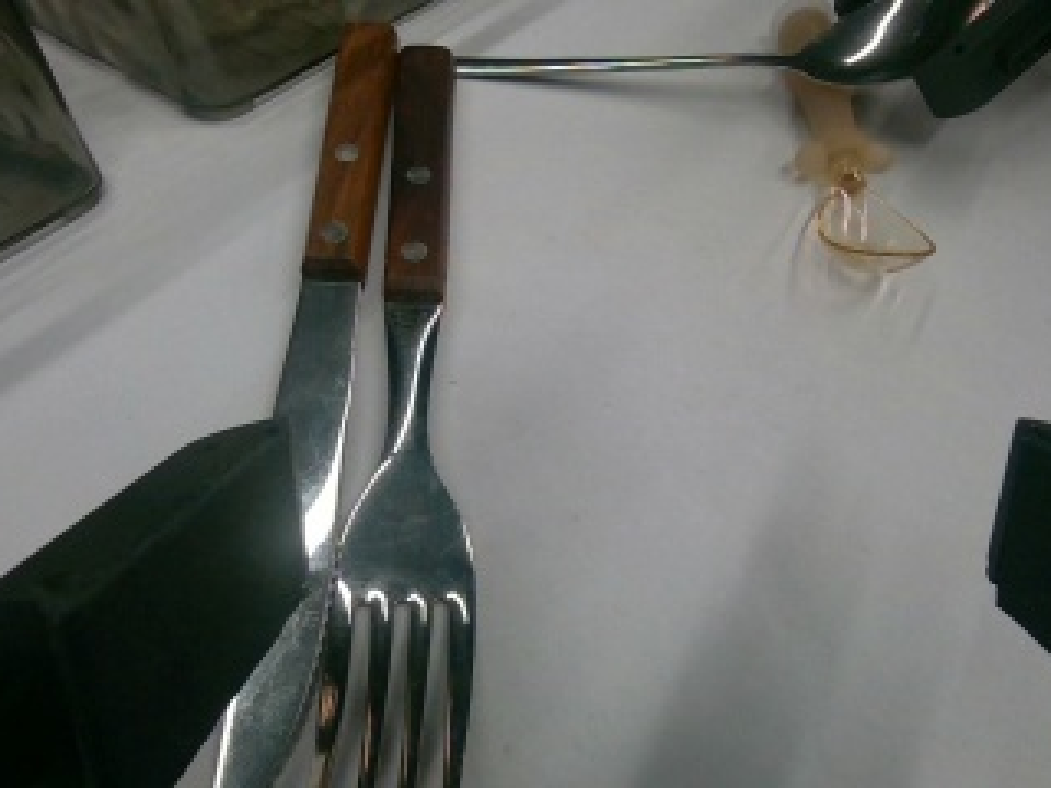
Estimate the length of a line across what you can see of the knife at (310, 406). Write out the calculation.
Actual span ≈ 1.4 cm
Edge pixels: (276, 401), (347, 413)
Span in pixels = sqrt((347 - 276)^2 + (413 - 401)^2) = 72 px
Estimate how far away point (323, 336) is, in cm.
14.8
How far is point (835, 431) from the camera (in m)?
0.156
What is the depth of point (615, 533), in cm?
13.6
